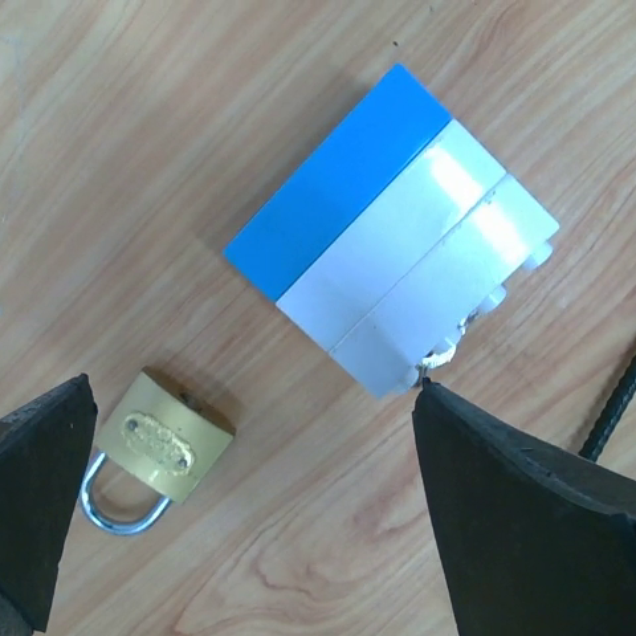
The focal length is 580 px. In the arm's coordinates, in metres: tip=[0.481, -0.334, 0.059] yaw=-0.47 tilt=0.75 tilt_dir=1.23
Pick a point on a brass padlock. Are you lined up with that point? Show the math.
Brass padlock: pixel (164, 436)
Going straight down, the gripper lands at: (267, 360)
Gap right in the image ≈ -0.032 m
Gap up in the image ≈ -0.024 m
Image right, in the arm's axes = (cos(yaw), sin(yaw)) = (cos(-0.47), sin(-0.47)) = (0.892, -0.453)
Image up, in the arm's axes = (-sin(yaw), cos(yaw)) = (0.453, 0.892)
Move = gap right × image right + gap up × image up = -0.032 × (0.892, -0.453) + (-0.024) × (0.453, 0.892) = (-0.039, -0.007) m
New position = tip + move = (0.481, -0.334) + (-0.039, -0.007) = (0.442, -0.341) m
Distance to move = √((-0.039)² + (-0.007)²) = 0.040 m
Lined up (within 0.02 m)? 0.040 ≥ 0.02, so no
